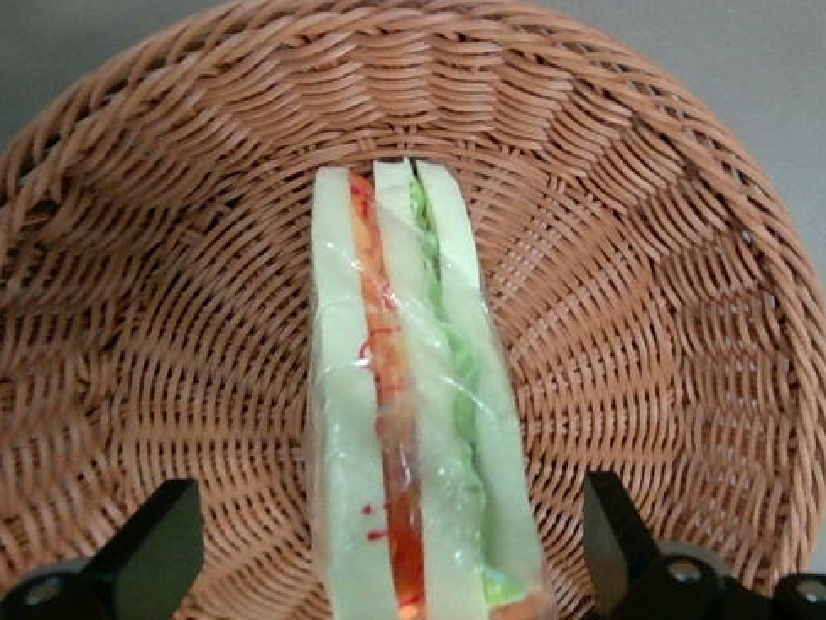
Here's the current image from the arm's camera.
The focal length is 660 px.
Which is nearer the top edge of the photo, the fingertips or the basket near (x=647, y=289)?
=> The basket near (x=647, y=289).
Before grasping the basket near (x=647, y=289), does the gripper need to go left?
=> No.
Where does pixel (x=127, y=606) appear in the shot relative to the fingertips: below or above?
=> Below.
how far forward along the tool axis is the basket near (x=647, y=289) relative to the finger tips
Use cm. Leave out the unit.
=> 9.1
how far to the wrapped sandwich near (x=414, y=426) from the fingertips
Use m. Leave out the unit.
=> 0.018
